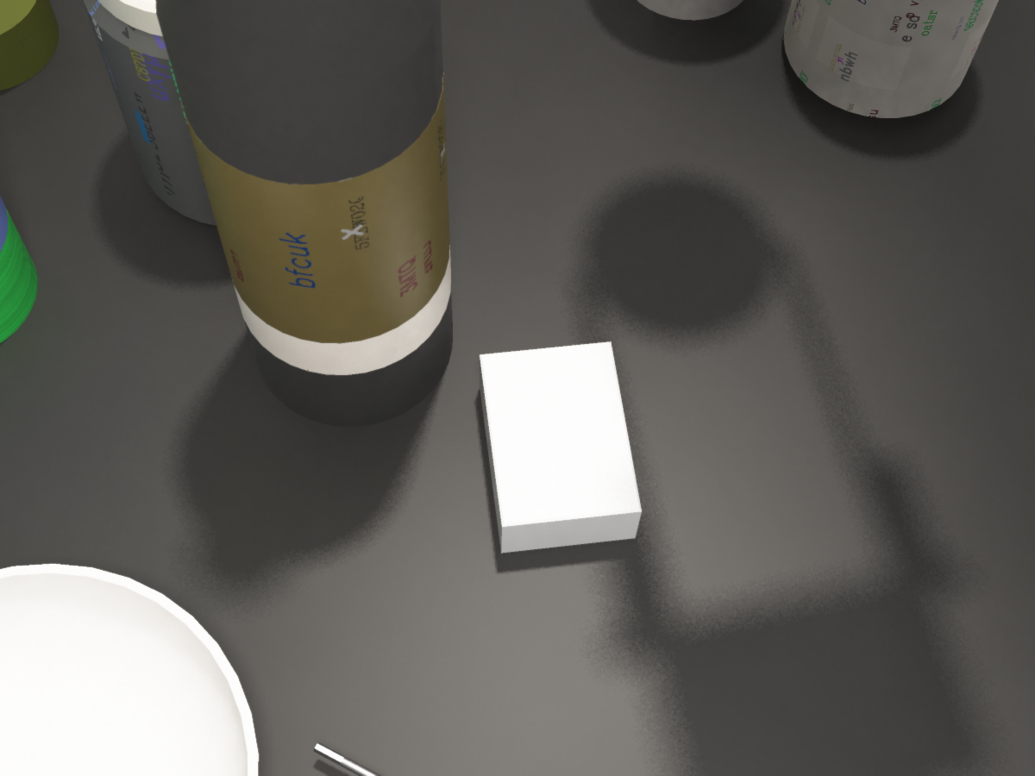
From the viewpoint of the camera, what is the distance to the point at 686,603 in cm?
50.0

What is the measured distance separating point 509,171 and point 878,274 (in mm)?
154

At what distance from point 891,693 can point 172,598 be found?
249 millimetres

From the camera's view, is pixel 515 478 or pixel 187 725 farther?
pixel 515 478

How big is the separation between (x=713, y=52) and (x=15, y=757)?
15.53 inches

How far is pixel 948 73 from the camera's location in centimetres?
58.0

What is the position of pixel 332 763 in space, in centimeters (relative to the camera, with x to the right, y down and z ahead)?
(-6.1, 12.4, 47.1)

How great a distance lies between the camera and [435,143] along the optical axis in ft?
1.382

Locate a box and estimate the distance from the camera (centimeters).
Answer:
(558, 447), 49.9 centimeters

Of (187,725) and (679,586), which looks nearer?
(187,725)

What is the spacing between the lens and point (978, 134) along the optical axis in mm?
601

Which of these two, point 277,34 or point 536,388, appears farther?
point 536,388

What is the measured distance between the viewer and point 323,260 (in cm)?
43.1

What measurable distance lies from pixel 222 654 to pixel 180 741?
0.143 feet

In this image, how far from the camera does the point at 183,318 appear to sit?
1.806ft

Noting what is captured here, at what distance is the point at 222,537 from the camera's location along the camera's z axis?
1.667 ft

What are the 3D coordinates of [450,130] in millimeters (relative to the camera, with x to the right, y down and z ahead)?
(-28, -107, 596)

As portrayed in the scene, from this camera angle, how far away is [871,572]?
50.7 centimetres
